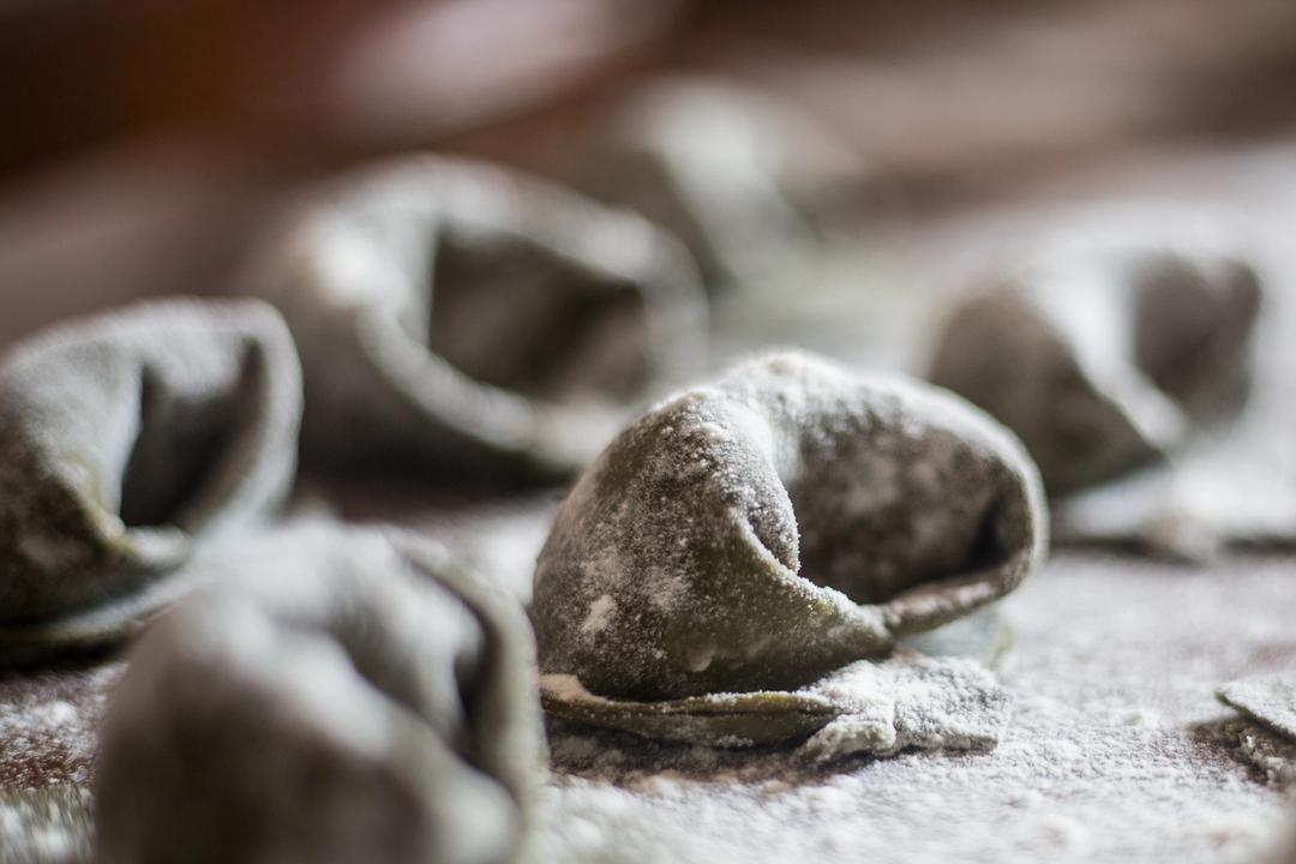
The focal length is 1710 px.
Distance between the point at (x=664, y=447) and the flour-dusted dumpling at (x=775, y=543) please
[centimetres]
It comes to 1.1 centimeters.

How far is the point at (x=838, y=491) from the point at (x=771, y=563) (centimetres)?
1.6 centimeters or so.

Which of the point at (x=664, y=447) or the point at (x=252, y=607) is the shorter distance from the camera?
I'd say the point at (x=252, y=607).

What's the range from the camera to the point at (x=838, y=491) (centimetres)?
It's about 13.4 centimeters away.

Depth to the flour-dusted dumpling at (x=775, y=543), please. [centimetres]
Estimated at 12.3 centimeters.

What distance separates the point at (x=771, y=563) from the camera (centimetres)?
Looks like 12.0 centimeters.

